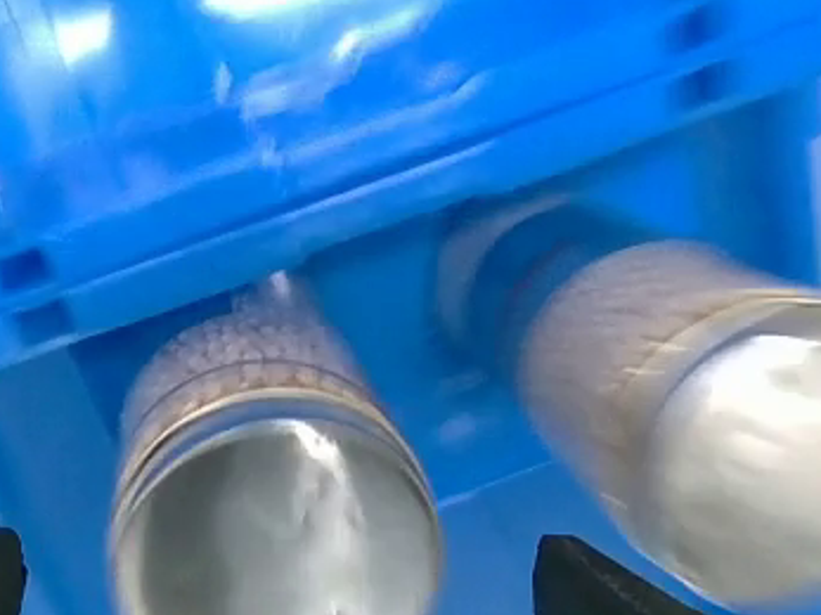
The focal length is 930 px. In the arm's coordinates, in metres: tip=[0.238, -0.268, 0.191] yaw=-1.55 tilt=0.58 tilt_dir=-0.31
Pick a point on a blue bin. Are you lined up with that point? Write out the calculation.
Blue bin: pixel (278, 15)
Where the gripper would land: (263, 527)
Gap right in the picture ≈ 0.028 m
Gap up in the picture ≈ 0.094 m
Picture right, in the arm's axes = (cos(yaw), sin(yaw)) = (cos(-1.55), sin(-1.55)) = (0.021, -1.000)
Picture up, in the arm's axes = (-sin(yaw), cos(yaw)) = (1.000, 0.021)
Move = gap right × picture right + gap up × picture up = 0.028 × (0.021, -1.000) + 0.094 × (1.000, 0.021) = (0.095, -0.026) m
Goal = tip + move = (0.238, -0.268) + (0.095, -0.026) = (0.333, -0.294) m
Length of the move = √(0.095² + (-0.026)²) = 0.098 m
Lined up (within 0.02 m)? 0.098 ≥ 0.02, so no
